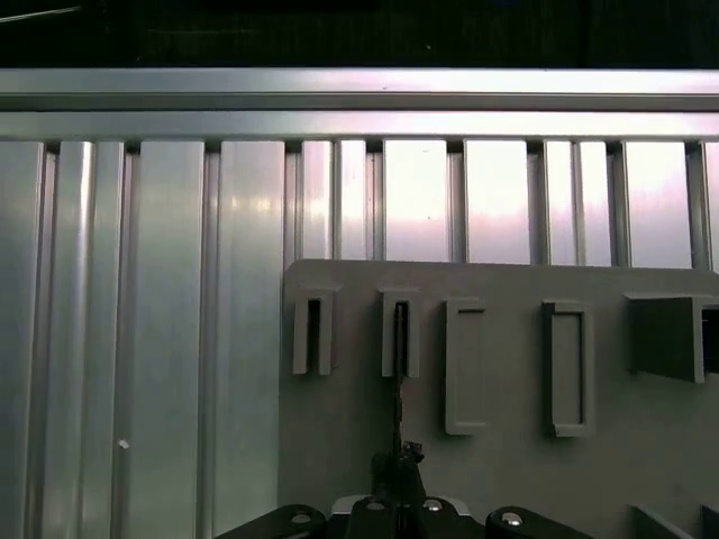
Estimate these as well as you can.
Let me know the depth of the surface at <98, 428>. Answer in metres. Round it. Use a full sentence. The camera sees the surface at <98, 428> at a depth of 0.20 m.
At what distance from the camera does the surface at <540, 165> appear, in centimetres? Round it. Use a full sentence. Relative to the camera, the surface at <540, 165> sits at a depth of 22 cm.
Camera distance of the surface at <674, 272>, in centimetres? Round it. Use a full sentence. The z-distance from the camera to the surface at <674, 272> is 21 cm.
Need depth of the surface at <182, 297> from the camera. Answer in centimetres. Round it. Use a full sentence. Seen from the camera, the surface at <182, 297> lies at a depth of 21 cm.
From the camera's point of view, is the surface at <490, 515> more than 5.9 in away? no
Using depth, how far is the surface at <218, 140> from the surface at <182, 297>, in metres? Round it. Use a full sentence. From the surface at <218, 140> to the surface at <182, 297> it is 0.08 m.
